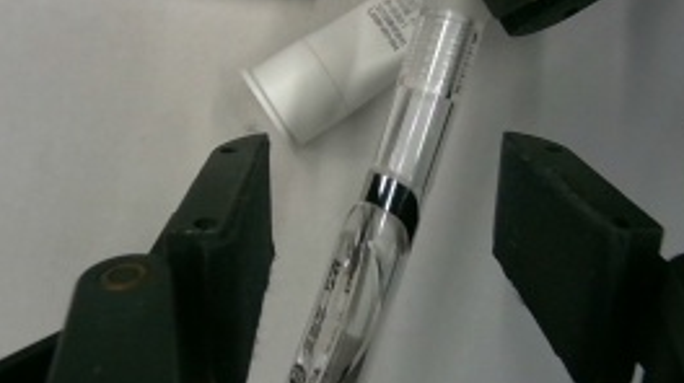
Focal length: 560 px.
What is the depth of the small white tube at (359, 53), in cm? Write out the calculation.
Real size ≈ 2.2 cm
Opposite edges: (338, 18), (382, 92)
Apparent size = √((382 - 338)² + (92 - 18)²) = 86 px
Distance = focal length × real size / apparent size = 560 × 2.2 / 86 = 14.3 cm
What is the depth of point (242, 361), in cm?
7.6
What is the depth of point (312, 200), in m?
0.163
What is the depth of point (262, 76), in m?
0.142
